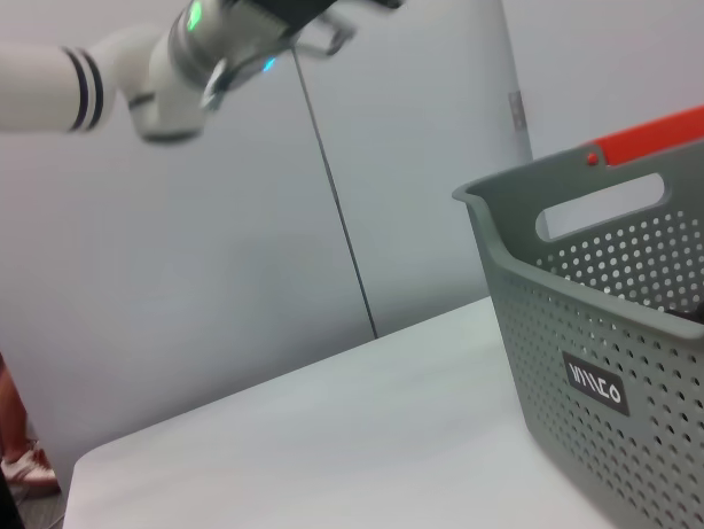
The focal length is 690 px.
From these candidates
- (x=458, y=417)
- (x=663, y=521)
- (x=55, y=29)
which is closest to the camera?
(x=663, y=521)

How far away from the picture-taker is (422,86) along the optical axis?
841mm

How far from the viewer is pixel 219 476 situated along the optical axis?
2.124 feet

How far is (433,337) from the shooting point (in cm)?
79.6

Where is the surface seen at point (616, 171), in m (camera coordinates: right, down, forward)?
(0.204, -0.072, 0.539)

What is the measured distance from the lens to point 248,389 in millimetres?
833

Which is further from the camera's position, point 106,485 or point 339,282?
point 339,282

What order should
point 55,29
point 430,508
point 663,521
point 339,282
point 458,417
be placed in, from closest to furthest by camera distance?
1. point 663,521
2. point 430,508
3. point 458,417
4. point 55,29
5. point 339,282

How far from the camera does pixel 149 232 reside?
81.7 centimetres

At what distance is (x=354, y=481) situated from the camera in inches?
22.14

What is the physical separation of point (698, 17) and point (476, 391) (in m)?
0.363

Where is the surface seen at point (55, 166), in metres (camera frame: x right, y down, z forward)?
(-0.328, -0.108, 0.781)

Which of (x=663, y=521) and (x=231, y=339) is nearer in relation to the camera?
(x=663, y=521)

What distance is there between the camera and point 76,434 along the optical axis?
0.845 metres

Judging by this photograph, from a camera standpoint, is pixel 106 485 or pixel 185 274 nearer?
pixel 106 485

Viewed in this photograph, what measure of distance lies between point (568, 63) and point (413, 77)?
183 mm

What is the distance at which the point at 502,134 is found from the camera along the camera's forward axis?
2.836 ft

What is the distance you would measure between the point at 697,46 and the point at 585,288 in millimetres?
339

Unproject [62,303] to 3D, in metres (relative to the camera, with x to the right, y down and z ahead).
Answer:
(-0.334, 0.045, 0.812)

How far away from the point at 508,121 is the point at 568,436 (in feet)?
1.693

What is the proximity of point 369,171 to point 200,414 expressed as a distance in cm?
35.4

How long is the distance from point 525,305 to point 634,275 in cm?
17.7

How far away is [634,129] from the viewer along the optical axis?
0.535 m
